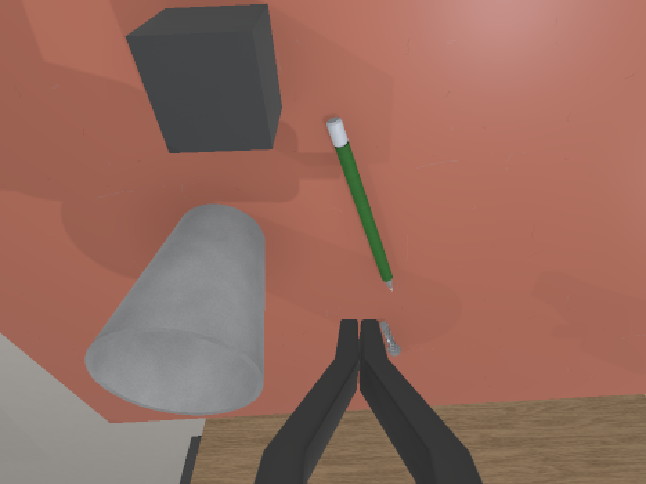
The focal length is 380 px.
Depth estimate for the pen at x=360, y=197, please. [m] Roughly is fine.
Approximately 0.21 m.
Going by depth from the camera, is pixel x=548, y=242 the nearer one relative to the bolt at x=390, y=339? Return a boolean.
True
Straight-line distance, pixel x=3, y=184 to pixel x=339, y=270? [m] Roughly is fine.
~0.20 m
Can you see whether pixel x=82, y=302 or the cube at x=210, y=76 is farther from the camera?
Pixel x=82, y=302 is deeper.
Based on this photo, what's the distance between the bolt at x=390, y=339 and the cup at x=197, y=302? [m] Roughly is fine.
About 0.18 m.
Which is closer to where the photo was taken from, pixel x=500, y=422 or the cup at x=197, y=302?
Pretty sure it's the cup at x=197, y=302.
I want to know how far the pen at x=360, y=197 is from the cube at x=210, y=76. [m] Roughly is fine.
~0.10 m
